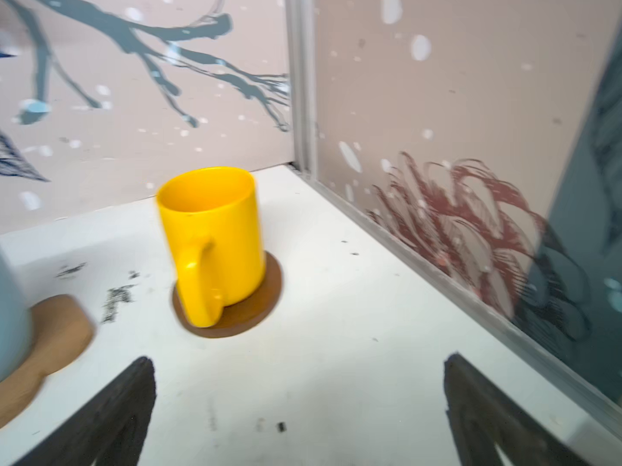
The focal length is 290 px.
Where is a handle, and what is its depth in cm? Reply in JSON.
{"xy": [201, 294], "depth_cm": 19.5}
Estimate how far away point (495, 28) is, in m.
0.233
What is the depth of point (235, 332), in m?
0.249
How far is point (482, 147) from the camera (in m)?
0.271
